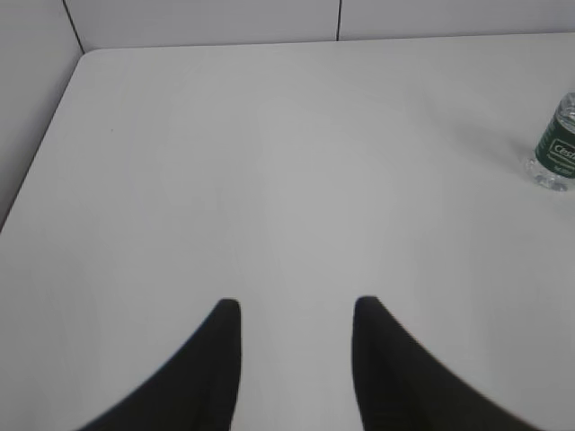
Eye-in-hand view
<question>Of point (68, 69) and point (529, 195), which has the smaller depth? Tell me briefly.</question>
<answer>I'd say point (529, 195).</answer>
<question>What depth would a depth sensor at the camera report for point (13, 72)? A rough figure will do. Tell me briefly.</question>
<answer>About 51 cm.</answer>
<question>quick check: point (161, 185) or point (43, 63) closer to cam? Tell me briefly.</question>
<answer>Point (161, 185) is closer to the camera.</answer>
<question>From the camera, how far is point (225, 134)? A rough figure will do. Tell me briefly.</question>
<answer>Estimated at 54 cm.</answer>
